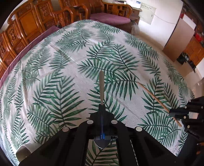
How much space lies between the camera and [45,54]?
0.752ft

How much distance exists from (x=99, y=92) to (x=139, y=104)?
3.78 inches

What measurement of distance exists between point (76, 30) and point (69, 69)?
0.27 meters

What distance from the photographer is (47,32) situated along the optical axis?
1.805 ft

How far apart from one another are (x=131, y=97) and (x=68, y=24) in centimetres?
72.7

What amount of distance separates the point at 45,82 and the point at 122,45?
10.90 inches

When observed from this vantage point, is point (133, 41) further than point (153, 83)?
Yes

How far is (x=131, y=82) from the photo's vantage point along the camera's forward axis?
0.604 feet

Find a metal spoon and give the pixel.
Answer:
[101, 88]

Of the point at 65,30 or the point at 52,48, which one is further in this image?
the point at 65,30

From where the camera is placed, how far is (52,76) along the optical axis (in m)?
0.19

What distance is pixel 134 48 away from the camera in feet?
0.81

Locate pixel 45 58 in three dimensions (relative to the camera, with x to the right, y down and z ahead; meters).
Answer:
(-0.206, -0.102, 0.218)

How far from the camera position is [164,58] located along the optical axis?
0.24 metres

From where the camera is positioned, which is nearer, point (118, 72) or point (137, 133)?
point (137, 133)

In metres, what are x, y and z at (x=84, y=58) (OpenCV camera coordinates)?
(-0.052, -0.081, 0.213)

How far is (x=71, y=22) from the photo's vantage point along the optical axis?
42.3 centimetres

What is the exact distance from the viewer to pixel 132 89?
0.578ft
